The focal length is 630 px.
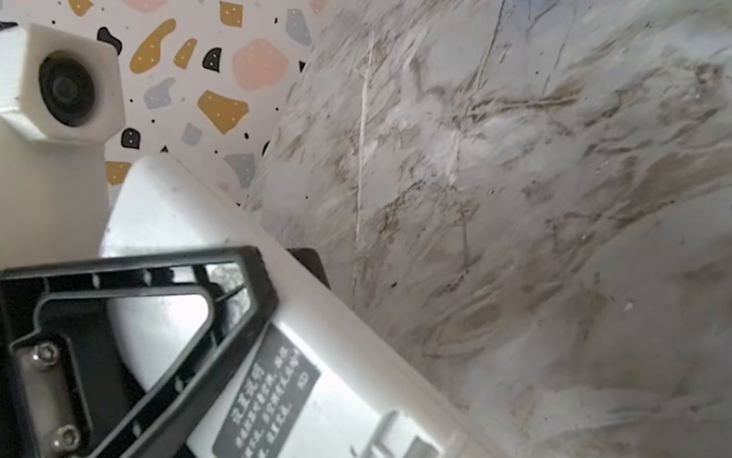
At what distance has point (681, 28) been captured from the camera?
23.8 cm

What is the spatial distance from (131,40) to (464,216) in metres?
0.505

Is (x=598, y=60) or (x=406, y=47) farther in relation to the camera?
(x=406, y=47)

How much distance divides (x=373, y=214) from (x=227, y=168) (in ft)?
1.256

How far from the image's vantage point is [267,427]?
5.51 inches

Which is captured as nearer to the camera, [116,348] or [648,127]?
[116,348]

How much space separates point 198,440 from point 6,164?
0.101 meters

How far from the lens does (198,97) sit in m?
0.709

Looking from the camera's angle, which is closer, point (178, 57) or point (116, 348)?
point (116, 348)

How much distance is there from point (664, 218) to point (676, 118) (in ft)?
0.121

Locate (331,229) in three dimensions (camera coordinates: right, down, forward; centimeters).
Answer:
(-2.5, 0.2, 44.4)

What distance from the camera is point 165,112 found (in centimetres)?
70.1

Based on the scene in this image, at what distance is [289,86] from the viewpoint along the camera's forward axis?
738 millimetres

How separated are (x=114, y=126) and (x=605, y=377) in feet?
0.583

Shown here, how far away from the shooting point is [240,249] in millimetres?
139

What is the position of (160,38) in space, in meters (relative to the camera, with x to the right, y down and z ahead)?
(-0.221, -0.189, 0.684)

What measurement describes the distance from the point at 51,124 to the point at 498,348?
177 millimetres

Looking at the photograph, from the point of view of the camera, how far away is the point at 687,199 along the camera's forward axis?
0.672 feet

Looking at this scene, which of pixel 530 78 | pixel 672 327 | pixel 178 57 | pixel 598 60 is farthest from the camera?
pixel 178 57

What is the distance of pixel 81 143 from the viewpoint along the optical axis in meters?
0.200

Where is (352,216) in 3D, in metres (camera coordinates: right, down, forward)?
(-0.010, -0.007, 0.421)

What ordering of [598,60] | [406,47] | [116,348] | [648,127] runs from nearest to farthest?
1. [116,348]
2. [648,127]
3. [598,60]
4. [406,47]

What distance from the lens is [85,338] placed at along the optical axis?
0.164 meters
